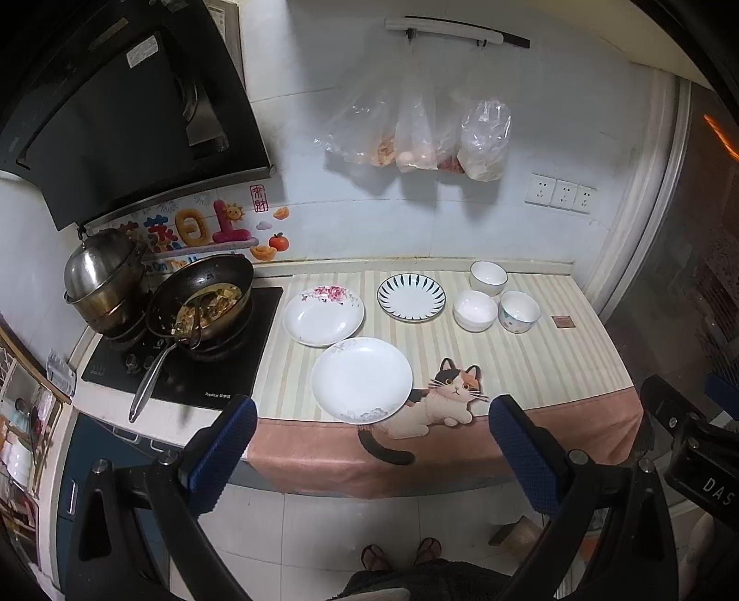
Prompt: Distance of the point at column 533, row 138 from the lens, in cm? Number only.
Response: 55.3

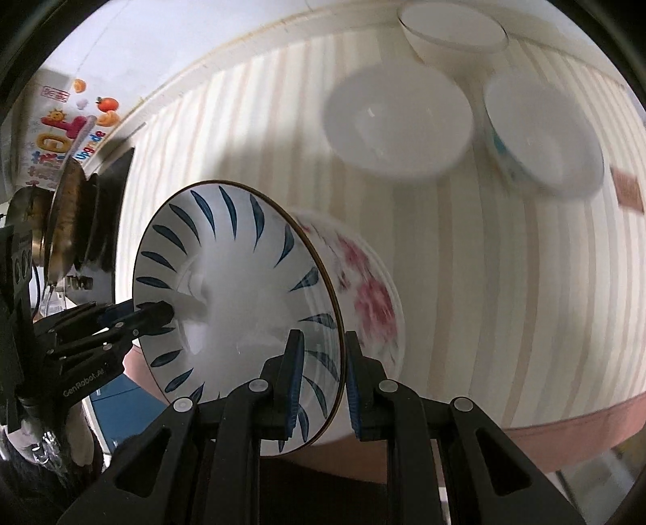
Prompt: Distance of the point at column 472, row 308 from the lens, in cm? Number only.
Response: 17.4

